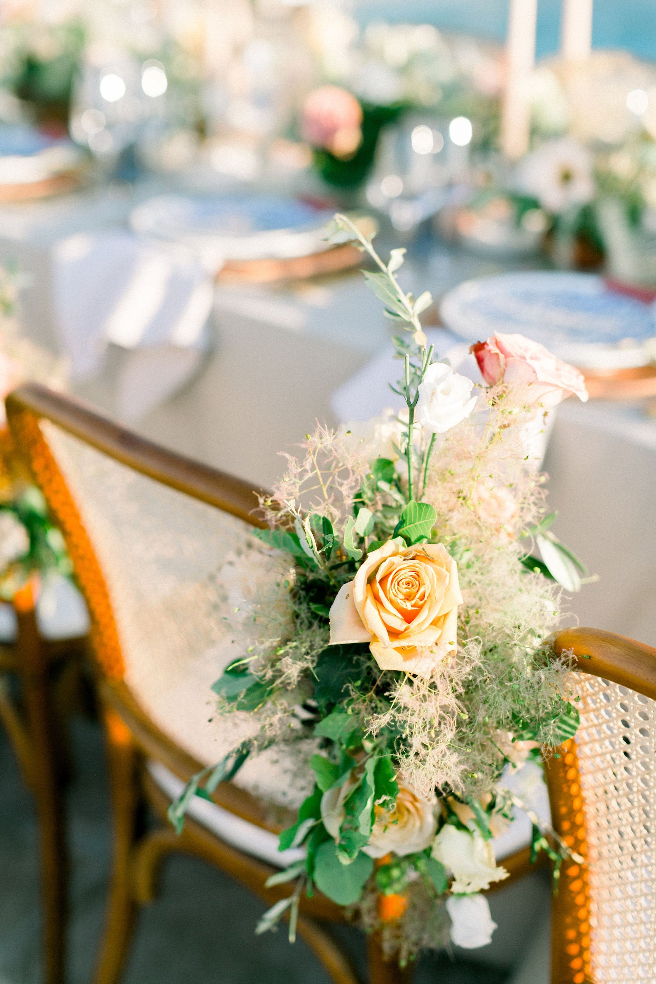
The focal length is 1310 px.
Is the floral arrangement on chair's width under 0.4 feet? Reply YES or NO. Answer: NO
the white cloth napkin at <131, 312> broader than 0.8 feet
Reply YES or NO. Answer: NO
How much distance separates the camera from the woven rattan chair back at <147, 557>? Round it. Say it as you would aloud. Answer: four feet
